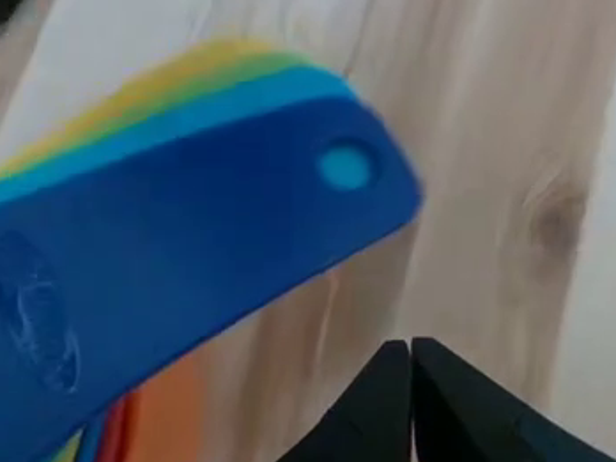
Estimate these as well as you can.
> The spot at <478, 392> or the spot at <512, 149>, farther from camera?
The spot at <512, 149>
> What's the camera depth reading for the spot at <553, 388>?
142 millimetres
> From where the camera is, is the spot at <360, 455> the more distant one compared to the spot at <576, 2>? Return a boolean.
False
